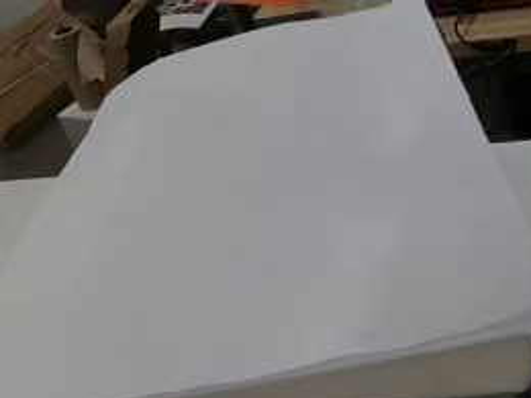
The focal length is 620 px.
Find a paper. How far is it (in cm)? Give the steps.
Location: (297, 207)
Opposite edges: (18, 249), (494, 161)
Size in the image = √((494 − 18)² + (249 − 161)²) = 484 px
Actual size ≈ 21.5 cm
Distance from the camera = focal length × actual size ÷ size in the image = 620 × 21.5 ÷ 484 = 27.5 cm
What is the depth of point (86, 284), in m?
0.256
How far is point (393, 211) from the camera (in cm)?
24.6
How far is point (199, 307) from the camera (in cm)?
23.2
